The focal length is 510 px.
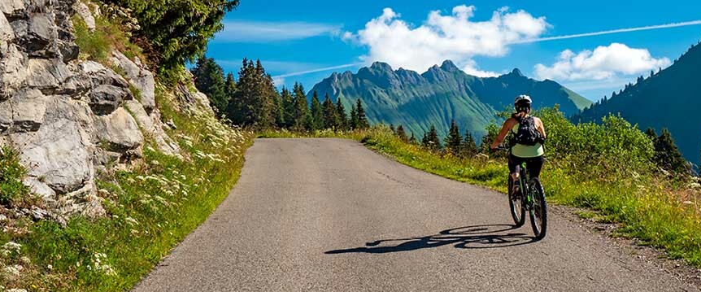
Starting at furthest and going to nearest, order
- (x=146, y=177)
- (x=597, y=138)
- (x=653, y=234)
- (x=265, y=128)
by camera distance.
1. (x=265, y=128)
2. (x=597, y=138)
3. (x=146, y=177)
4. (x=653, y=234)

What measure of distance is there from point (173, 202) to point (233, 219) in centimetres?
133

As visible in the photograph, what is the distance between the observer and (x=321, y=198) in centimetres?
1227

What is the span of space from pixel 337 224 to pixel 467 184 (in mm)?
6281

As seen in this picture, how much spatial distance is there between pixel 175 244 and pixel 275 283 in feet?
8.75

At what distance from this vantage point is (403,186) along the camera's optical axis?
14.0 metres

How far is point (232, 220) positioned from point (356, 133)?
26250 mm

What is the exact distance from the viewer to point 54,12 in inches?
388

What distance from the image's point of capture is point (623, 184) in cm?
1099

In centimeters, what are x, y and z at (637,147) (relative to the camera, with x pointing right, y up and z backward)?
(1725, -9, -3095)

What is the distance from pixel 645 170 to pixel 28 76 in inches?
543

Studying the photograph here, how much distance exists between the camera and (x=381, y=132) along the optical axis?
104 ft

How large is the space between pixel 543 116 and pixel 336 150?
10.5m

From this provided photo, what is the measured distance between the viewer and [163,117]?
16790 millimetres

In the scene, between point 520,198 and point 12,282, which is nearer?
point 12,282

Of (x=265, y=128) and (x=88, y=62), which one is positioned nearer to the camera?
(x=88, y=62)

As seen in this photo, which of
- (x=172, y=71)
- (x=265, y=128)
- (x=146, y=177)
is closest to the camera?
(x=146, y=177)

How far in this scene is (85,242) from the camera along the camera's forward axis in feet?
22.6

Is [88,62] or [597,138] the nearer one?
[88,62]

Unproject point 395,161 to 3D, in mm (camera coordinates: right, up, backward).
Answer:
(1916, -648, -21932)

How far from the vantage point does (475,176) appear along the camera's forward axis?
15.9 metres

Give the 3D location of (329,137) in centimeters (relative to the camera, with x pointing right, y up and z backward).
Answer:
(-154, 68, -3801)

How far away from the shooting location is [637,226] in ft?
26.7
